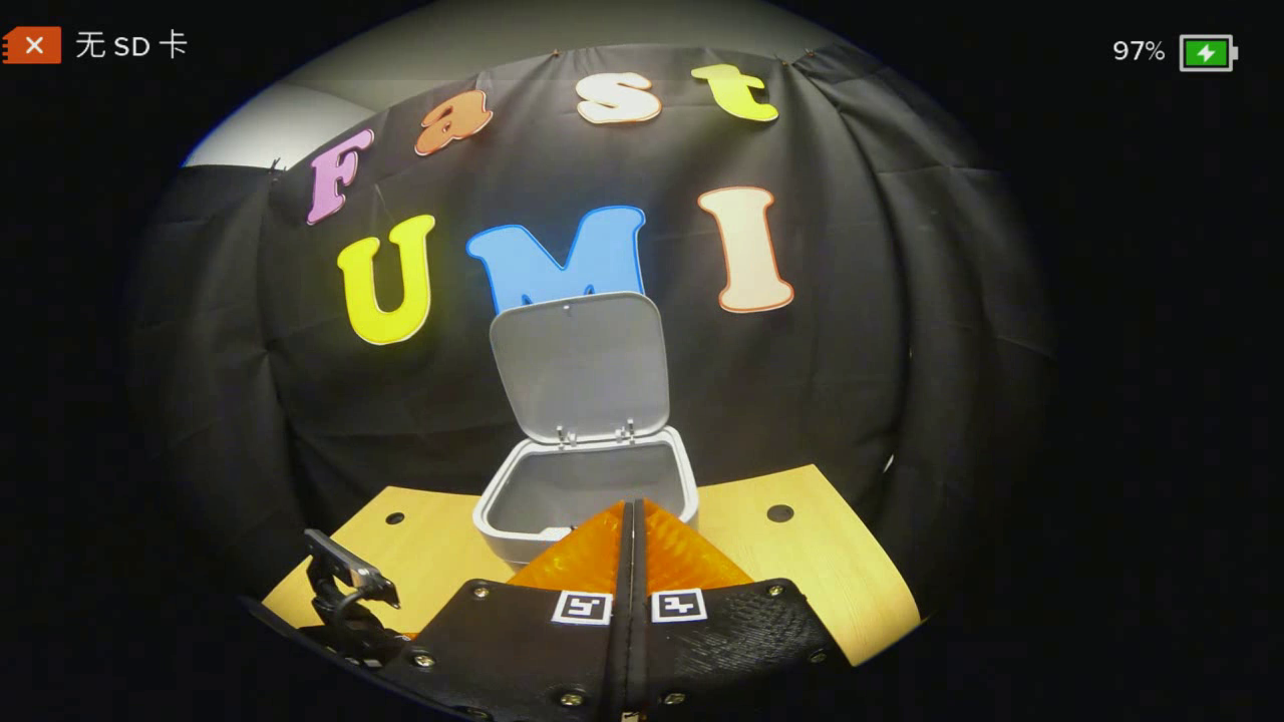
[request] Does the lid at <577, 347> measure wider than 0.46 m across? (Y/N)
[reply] N
